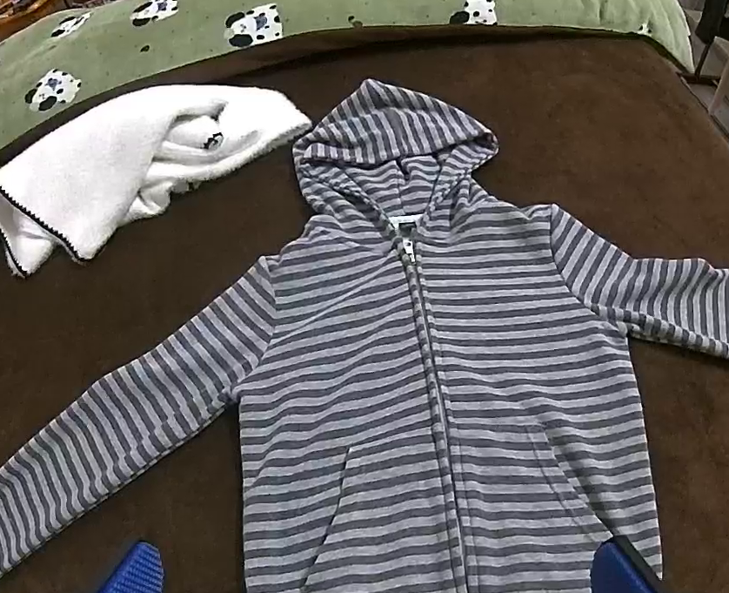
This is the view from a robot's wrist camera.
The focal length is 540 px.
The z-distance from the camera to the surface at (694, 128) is 0.75 metres.
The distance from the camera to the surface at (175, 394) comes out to 0.57 metres.
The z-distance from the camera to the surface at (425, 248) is 0.65 metres.
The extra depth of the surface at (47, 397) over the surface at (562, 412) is 0.09 metres.
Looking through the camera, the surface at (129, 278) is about 0.69 metres away.
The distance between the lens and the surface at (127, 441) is 0.55 metres.
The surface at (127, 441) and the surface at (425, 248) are 0.42 metres apart.
